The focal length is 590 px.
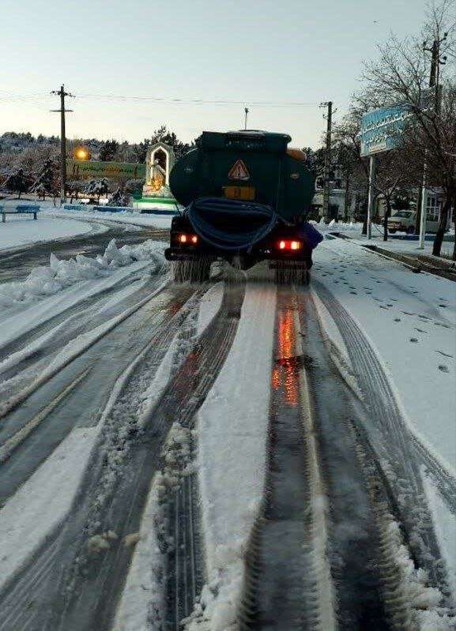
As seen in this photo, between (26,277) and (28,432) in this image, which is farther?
(26,277)

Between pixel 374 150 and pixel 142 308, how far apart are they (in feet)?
65.2

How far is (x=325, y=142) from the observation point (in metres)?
45.5

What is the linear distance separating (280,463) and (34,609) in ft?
5.35

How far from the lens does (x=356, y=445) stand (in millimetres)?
3768

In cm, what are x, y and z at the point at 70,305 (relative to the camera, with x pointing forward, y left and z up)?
(844, 227, 15)

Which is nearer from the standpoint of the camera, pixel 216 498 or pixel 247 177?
pixel 216 498

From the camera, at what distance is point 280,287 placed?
34.6ft

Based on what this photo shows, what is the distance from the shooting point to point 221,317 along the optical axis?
7.71 m

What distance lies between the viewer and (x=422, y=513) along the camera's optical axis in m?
2.97

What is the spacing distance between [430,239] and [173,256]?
23487mm

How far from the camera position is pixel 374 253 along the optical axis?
797 inches

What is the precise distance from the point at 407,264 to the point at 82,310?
11138 millimetres

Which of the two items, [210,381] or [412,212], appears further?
[412,212]

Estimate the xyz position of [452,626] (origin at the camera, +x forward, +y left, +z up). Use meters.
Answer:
(2.15, -0.83, -1.15)

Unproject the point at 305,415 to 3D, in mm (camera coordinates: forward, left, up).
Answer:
(4270, -565, -732)

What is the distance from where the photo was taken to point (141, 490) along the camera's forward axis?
3113 mm

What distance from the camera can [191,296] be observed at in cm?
939

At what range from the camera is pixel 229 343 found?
20.7 ft

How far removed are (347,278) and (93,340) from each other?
760 cm

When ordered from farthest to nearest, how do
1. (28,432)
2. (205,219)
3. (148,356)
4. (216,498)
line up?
(205,219) → (148,356) → (28,432) → (216,498)

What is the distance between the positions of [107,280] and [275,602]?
944 centimetres

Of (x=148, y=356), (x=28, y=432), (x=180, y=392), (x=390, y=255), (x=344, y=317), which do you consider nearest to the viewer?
(x=28, y=432)
